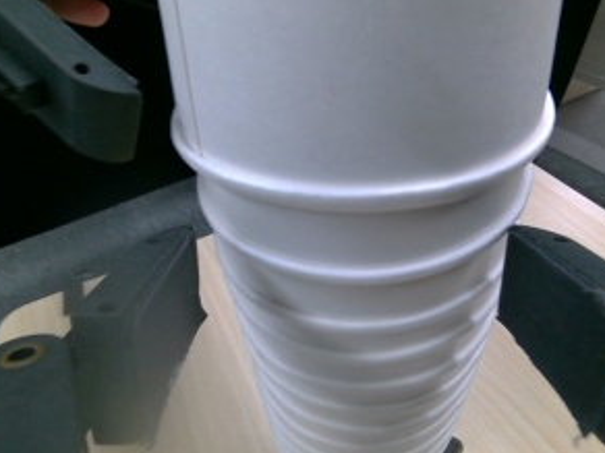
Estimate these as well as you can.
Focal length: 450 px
Is point <77, 234> farther from the camera than point <579, 9>, or is it the other way around? point <77, 234>
Is point <579, 123> farther from the camera than point <417, 79>, or is it the other way around? point <579, 123>
what depth is point <243, 65> at
In metres, please. 0.080
How far from point <579, 123> is point <579, 9>? In metres, please. 0.865
What's the spatial distance between point <390, 205> and point <77, 234>? In metres, please. 1.656
What is the distance between the camera and point <398, 36>? In metres, please. 0.066
Say how far point <398, 36> is from point <243, 65>. In metres, please. 0.028
Where along the depth axis is point <390, 205>, counting from the camera? In metres, please. 0.071
